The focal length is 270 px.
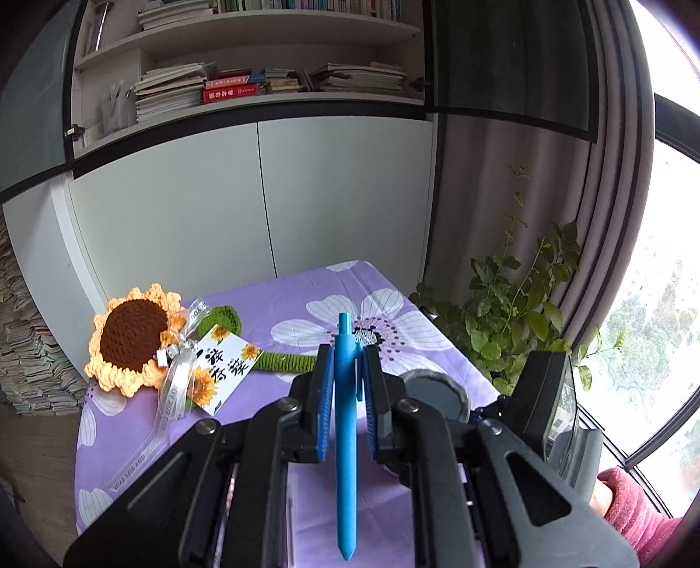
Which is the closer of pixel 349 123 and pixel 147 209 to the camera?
pixel 147 209

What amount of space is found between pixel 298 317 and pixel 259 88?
554mm

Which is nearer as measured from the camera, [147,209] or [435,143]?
[147,209]

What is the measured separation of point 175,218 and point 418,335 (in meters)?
0.60

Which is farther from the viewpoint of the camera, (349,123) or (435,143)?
(435,143)

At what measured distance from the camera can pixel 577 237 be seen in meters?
0.48

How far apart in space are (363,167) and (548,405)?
28.15 inches

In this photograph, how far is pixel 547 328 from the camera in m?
0.52

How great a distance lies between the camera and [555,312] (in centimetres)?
50.4

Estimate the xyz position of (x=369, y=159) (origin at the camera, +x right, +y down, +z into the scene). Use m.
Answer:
(0.050, -0.351, 0.691)

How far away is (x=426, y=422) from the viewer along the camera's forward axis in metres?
0.07

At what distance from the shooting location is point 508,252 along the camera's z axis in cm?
63.4

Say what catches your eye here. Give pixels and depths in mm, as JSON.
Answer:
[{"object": "crocheted sunflower", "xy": [131, 341], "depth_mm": 272}, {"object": "blue pen", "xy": [345, 437], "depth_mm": 112}]

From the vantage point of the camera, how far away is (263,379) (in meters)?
0.32

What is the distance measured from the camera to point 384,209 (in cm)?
80.1

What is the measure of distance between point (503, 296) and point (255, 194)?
61.9 centimetres

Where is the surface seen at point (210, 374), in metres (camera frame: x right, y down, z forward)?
(-0.176, 0.111, 0.291)

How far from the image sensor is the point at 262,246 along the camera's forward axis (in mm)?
688
